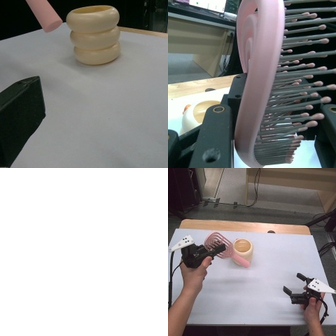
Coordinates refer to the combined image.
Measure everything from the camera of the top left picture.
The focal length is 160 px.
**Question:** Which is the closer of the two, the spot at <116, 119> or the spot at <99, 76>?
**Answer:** spot at <116, 119>

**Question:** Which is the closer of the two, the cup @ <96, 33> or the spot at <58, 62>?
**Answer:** cup @ <96, 33>

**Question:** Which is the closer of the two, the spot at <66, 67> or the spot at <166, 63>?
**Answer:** spot at <166, 63>

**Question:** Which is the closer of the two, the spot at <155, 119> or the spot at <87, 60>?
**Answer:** spot at <155, 119>

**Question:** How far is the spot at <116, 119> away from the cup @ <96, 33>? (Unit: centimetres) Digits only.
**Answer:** 16.7

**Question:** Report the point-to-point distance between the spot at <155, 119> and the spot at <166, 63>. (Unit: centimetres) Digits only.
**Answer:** 15.1

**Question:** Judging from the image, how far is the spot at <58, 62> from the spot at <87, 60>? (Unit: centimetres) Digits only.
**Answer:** 7.8

